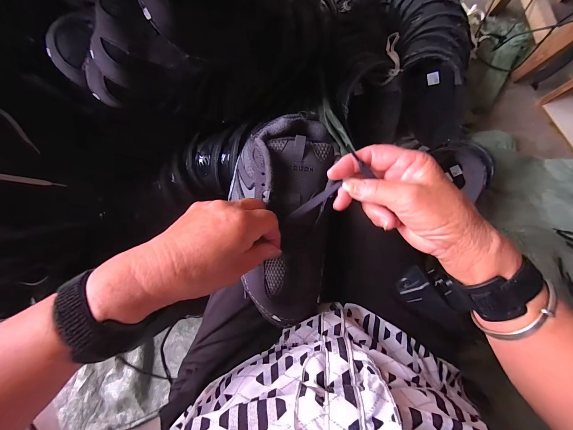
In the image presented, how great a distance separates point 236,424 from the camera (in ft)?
0.563

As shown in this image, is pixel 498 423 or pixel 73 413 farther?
pixel 73 413

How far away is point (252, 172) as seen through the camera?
0.915ft

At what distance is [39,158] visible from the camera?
0.484 m

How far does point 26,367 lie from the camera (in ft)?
0.531

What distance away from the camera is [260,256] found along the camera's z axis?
245 millimetres

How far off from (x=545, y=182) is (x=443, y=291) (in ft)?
2.480

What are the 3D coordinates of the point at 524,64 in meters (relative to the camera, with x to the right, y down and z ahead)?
(0.661, -0.417, 0.738)

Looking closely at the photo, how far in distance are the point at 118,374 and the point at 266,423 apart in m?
0.675

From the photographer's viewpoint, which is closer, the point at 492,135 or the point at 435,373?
the point at 435,373

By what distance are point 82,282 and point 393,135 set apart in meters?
0.721

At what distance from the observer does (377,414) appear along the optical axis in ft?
0.530

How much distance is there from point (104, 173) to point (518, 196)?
1019 mm

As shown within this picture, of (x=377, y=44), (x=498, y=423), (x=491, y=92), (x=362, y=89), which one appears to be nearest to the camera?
(x=498, y=423)

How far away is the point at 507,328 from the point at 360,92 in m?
0.629

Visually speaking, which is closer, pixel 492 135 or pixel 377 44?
pixel 377 44

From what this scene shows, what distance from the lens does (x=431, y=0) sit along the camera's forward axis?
2.057 ft

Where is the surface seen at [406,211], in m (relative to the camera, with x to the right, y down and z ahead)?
(0.096, -0.003, 0.214)

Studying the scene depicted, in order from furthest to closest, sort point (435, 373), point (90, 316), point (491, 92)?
1. point (491, 92)
2. point (435, 373)
3. point (90, 316)

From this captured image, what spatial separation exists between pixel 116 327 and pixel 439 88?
793 mm

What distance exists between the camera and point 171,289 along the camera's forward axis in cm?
18.9

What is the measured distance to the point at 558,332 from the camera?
0.649 ft

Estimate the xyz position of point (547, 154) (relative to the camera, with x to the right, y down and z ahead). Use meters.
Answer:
(0.757, -0.175, 0.770)
